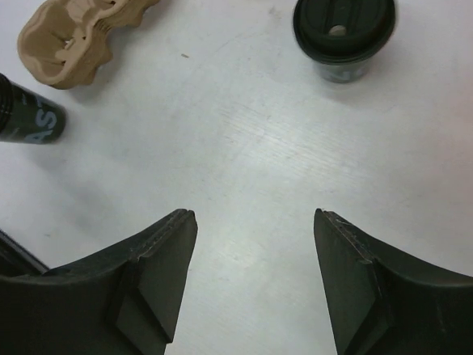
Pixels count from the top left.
1. From the wrist camera view, how far is the black lid at 345,14 from the fingertips? In centimetres, please. Round it. Digits only.
20
2. How far are the pincers' tips from the cup at 28,118? In centimetres, please. Round it. Digits only.
38
